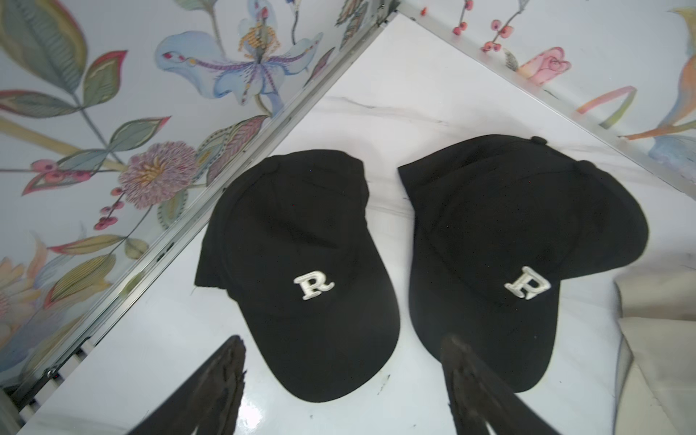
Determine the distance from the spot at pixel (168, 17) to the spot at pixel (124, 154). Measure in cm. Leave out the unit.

12.9

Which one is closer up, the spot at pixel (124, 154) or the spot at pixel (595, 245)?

spot at pixel (595, 245)

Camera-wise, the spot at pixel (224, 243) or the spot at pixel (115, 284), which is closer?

spot at pixel (224, 243)

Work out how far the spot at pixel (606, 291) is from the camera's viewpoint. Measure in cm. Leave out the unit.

29.3

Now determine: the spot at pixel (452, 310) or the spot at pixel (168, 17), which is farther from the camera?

spot at pixel (452, 310)

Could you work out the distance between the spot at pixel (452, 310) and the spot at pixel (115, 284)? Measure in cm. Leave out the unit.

42.5

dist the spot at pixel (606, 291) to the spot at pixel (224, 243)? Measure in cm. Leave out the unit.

43.2

